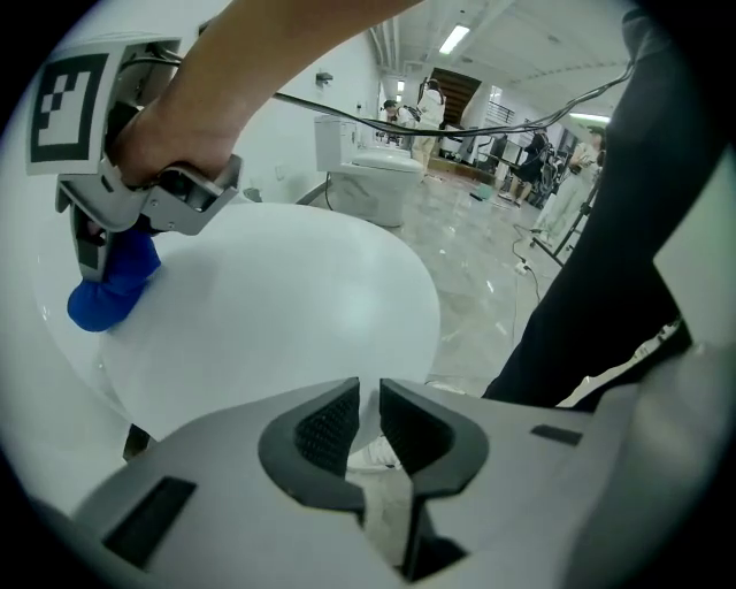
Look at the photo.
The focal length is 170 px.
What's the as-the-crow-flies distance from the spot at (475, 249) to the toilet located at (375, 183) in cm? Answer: around 82.1 centimetres
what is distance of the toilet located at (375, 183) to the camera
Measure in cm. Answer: around 96.3 centimetres
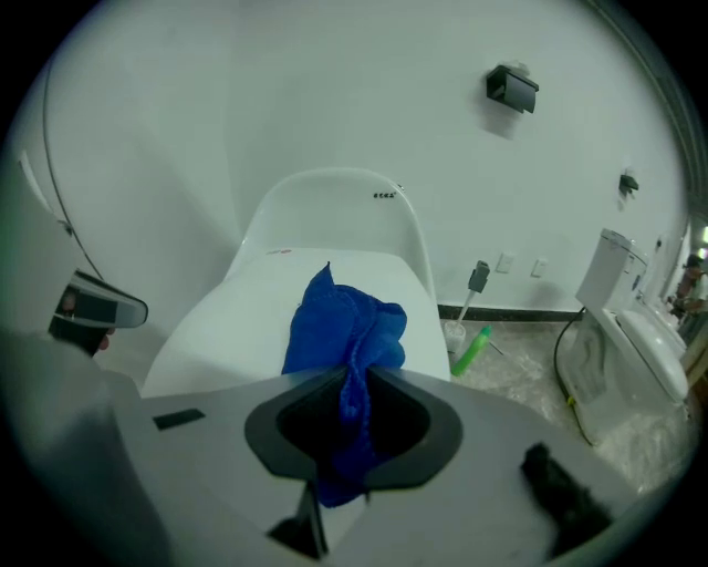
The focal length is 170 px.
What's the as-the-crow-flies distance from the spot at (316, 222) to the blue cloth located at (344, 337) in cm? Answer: around 31.9 centimetres
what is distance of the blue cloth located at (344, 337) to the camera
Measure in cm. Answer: around 11.4 centimetres
